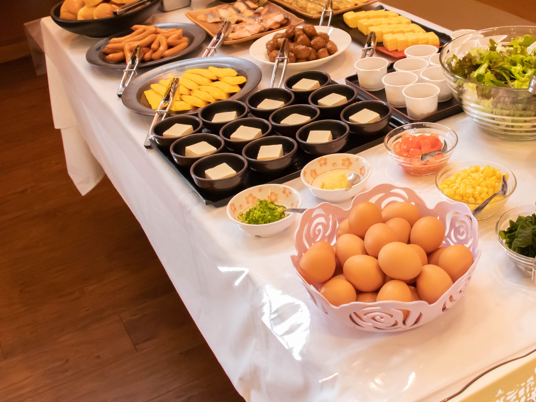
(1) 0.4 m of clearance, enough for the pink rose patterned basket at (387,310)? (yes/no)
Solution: yes
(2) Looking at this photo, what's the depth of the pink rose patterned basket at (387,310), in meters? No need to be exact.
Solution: 1.23 m.
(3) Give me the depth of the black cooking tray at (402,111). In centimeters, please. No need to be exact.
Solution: Roughly 170 cm from the viewpoint.
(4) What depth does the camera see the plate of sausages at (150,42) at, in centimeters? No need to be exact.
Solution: I'd estimate 206 cm.
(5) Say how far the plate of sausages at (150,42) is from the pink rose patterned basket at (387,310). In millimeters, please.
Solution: 1047 mm or so.
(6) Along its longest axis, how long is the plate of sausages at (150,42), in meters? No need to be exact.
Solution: Best guess, 0.27 m.
